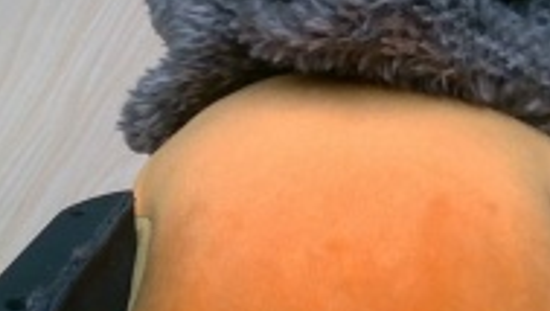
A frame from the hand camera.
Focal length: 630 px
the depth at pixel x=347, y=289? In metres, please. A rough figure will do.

around 0.08 metres

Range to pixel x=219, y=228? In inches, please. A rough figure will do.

around 3 inches

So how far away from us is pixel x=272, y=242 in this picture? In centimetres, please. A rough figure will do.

around 8 centimetres

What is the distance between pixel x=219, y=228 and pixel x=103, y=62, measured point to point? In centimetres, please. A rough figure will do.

around 26 centimetres

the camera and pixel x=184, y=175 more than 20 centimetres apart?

no

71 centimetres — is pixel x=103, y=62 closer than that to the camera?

yes

